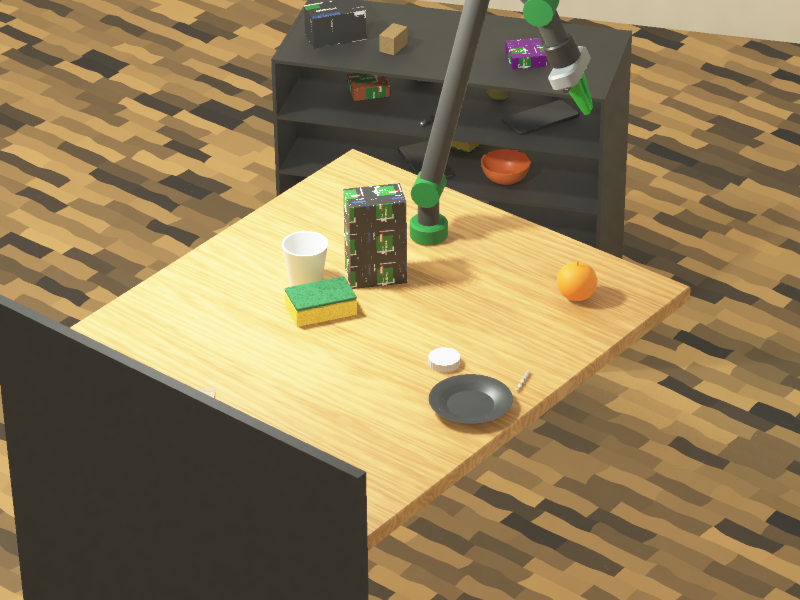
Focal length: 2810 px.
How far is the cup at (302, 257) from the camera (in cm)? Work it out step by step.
True size: about 7.4 cm
Opposite edges: (285, 261), (326, 252)
Apparent size = sqrt((326 - 285)^2 + (261 - 252)^2) = 42 px
Depth = focal length * true size / apparent size = 2810 * 7.4 / 42 = 495.1 cm
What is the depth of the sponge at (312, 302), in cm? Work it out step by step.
True size: about 12.0 cm
Opposite edges: (287, 308), (355, 294)
Apparent size = sqrt((355 - 287)^2 + (308 - 294)^2) = 69 px
Depth = focal length * true size / apparent size = 2810 * 12.0 / 69 = 488.7 cm
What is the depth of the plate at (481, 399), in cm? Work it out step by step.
True size: about 14.0 cm
Opposite edges: (428, 399), (512, 399)
Apparent size = 512 - 428 = 84 px
Depth = focal length * true size / apparent size = 2810 * 14.0 / 84 = 468.3 cm
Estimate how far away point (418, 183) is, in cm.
501.1
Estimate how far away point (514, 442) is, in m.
6.078
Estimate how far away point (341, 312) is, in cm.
487.7
